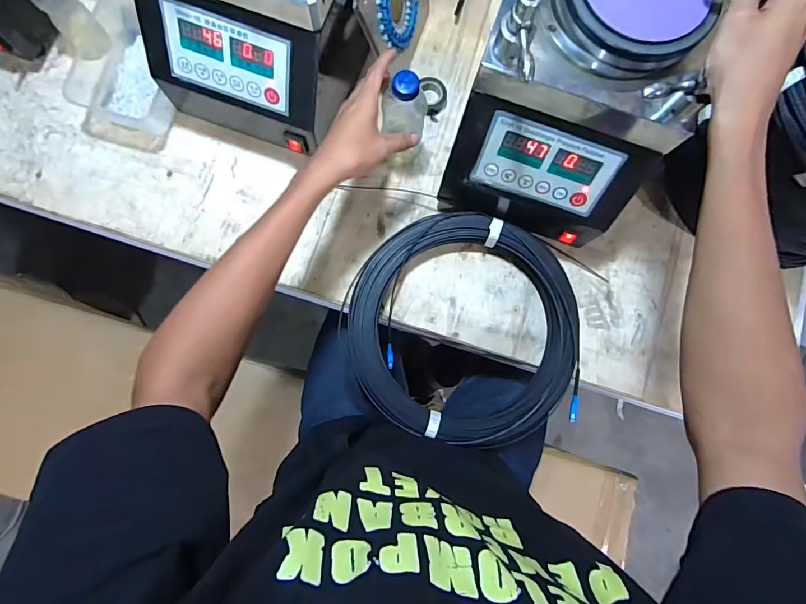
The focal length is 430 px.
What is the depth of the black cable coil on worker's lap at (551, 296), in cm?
59.1
